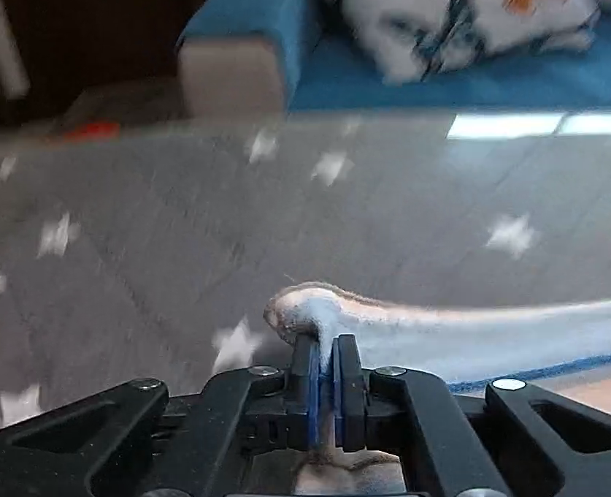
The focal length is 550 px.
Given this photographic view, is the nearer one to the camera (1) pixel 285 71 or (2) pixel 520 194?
(2) pixel 520 194

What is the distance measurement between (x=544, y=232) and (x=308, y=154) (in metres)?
0.14

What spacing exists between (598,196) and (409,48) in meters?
0.94

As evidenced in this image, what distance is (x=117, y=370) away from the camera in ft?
0.69

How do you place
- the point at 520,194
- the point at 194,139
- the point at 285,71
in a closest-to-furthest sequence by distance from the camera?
1. the point at 520,194
2. the point at 194,139
3. the point at 285,71

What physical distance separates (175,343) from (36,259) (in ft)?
0.37

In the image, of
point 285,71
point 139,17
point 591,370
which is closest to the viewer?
point 591,370

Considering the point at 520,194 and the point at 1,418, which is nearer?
the point at 1,418

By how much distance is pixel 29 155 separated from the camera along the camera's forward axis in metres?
0.37

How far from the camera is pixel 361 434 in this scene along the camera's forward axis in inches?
4.11

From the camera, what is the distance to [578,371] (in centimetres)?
18.0

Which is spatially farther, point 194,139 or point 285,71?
point 285,71

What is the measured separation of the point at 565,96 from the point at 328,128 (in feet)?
2.89

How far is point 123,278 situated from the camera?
253 mm

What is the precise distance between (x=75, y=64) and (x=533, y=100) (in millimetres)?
1758

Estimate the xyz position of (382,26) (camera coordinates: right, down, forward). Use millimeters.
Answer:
(168, -487, 1117)

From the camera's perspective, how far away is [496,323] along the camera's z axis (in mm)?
186

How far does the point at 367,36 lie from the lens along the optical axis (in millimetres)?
1140

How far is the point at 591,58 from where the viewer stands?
1.13m

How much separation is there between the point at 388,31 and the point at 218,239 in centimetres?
99.3

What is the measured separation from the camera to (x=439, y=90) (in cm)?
106.0

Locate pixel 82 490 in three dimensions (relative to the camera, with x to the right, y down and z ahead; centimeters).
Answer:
(-3.0, 3.3, 6.3)

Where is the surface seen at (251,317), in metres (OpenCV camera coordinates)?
(-0.023, 0.029, 0.226)
